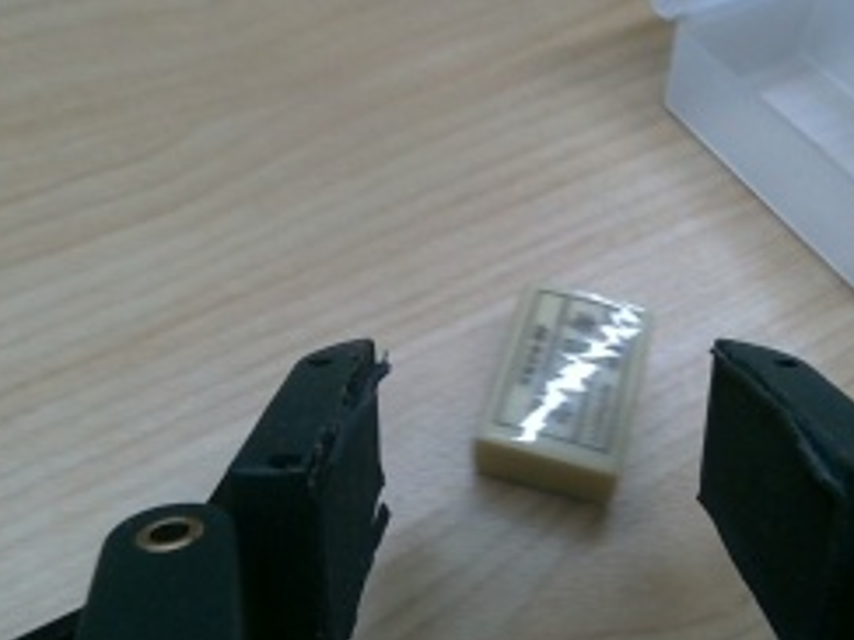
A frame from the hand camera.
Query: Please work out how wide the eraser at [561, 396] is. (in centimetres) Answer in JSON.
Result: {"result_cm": 2.2}
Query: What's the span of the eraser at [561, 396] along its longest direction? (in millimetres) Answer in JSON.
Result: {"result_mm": 34}
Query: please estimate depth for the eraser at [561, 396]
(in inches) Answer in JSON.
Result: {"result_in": 4.6}
